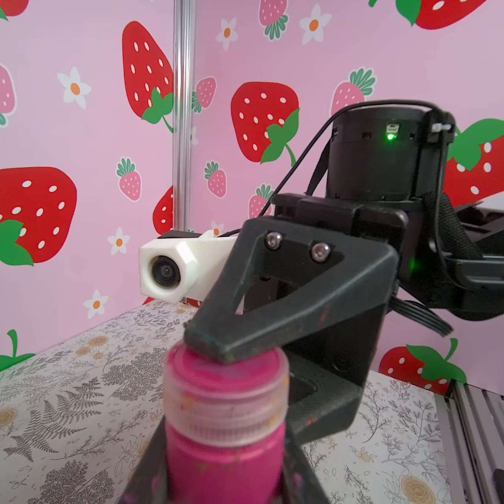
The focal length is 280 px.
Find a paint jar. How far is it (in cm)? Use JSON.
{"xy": [224, 403], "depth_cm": 6.4}
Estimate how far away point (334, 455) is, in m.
0.42
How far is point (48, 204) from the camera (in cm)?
55.3
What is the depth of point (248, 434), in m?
0.07
